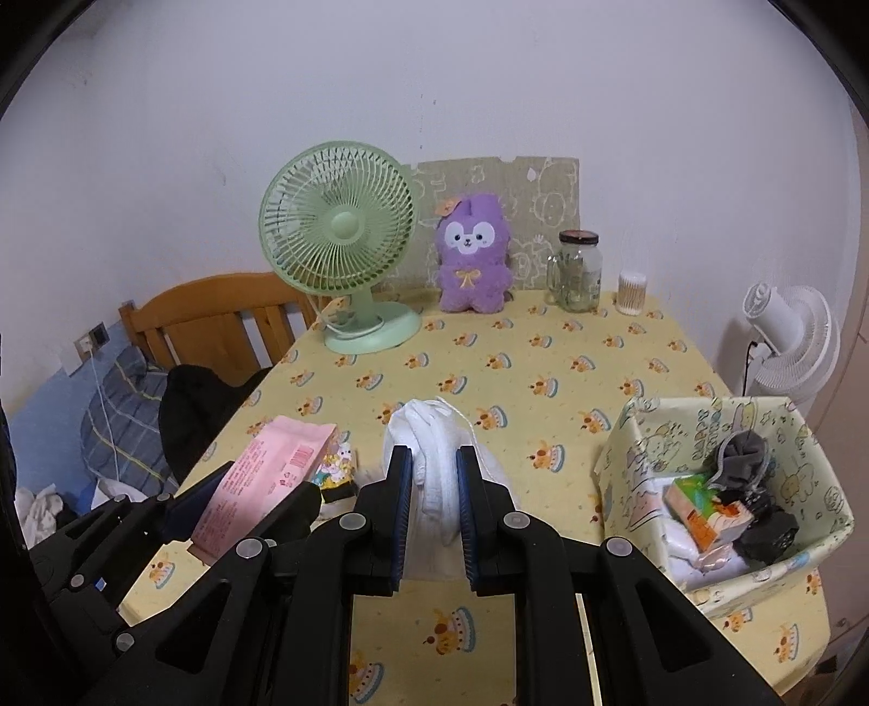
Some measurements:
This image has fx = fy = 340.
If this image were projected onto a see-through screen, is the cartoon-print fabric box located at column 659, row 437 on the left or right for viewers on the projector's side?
Right.
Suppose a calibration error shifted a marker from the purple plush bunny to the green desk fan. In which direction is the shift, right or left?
Left.
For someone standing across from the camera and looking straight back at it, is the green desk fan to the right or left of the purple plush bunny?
Right.
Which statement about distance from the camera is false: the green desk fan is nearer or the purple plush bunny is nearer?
The purple plush bunny is nearer.
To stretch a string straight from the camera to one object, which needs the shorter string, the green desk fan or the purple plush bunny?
The green desk fan.
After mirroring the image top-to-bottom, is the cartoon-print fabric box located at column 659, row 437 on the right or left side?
Right.
